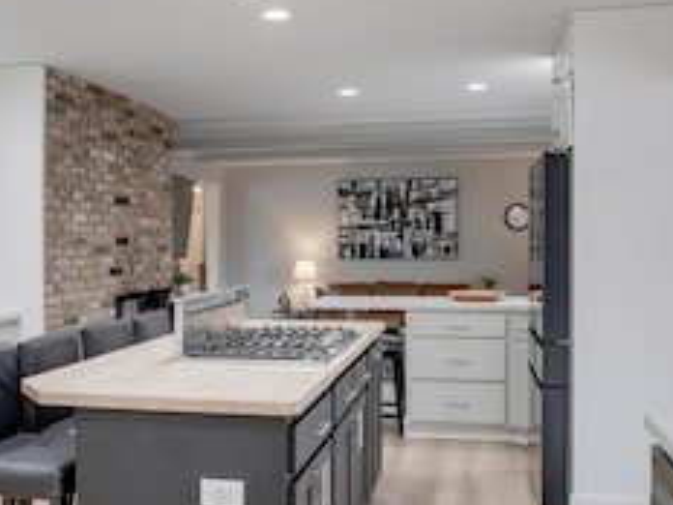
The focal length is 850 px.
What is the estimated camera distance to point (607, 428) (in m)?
4.02

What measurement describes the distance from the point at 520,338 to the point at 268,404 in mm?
3681

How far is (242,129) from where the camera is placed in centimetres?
740

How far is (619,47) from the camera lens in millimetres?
4015

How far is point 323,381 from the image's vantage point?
258 centimetres

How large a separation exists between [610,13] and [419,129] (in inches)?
134

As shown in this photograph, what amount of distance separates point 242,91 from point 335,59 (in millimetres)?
1160

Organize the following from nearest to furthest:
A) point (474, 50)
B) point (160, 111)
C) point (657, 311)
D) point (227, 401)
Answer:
point (227, 401)
point (657, 311)
point (474, 50)
point (160, 111)

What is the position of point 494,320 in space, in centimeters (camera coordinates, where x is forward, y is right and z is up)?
(564, 103, -45)

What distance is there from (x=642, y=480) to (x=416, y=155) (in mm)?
4789

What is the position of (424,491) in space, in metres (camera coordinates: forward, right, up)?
(4.54, 0.46, -1.28)

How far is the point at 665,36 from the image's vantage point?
3.98 meters

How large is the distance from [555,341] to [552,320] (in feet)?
0.32

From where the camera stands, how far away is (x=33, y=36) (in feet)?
14.3

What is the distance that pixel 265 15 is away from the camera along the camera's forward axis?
13.3ft

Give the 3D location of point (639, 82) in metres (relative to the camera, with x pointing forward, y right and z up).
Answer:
(4.00, 1.40, 0.79)

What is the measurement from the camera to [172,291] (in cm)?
694

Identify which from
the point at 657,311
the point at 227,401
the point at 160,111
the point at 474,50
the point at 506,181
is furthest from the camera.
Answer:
the point at 506,181

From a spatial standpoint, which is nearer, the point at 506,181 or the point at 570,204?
the point at 570,204

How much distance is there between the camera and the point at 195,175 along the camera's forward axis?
9750 millimetres

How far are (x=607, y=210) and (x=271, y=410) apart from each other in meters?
2.39

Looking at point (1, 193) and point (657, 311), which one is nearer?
point (657, 311)

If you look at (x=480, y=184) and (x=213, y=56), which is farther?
(x=480, y=184)
